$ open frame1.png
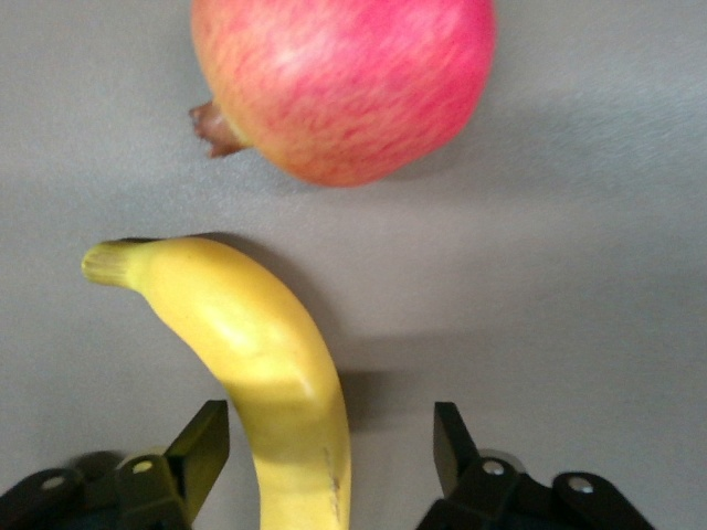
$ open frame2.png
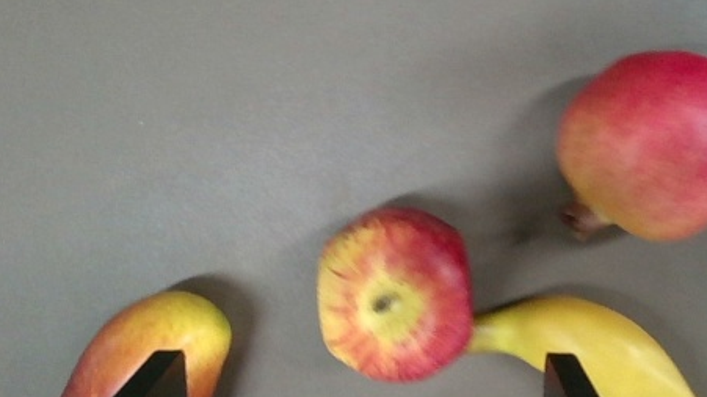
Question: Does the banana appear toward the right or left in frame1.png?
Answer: left

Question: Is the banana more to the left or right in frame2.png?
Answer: right

